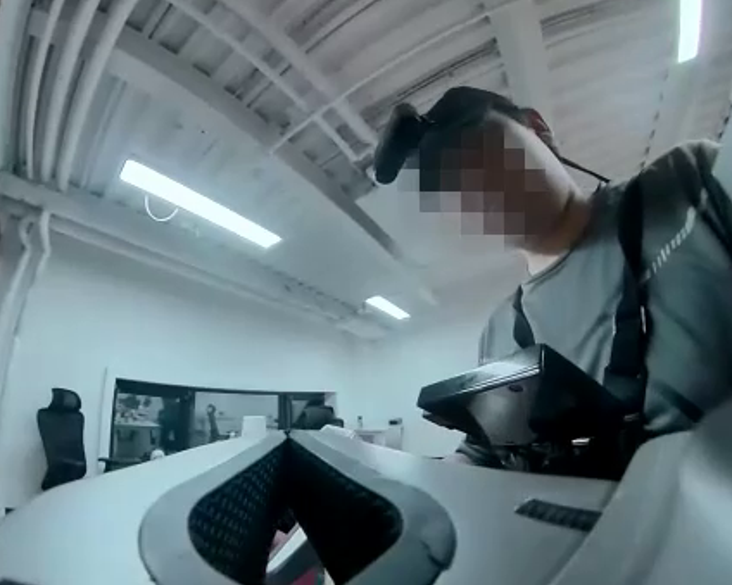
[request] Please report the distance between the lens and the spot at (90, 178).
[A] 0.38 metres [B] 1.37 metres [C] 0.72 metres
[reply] [B]
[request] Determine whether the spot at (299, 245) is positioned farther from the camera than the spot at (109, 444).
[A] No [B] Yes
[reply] [B]
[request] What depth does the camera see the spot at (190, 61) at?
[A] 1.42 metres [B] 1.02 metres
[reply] [B]
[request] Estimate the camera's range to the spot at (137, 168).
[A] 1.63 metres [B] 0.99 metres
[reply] [B]
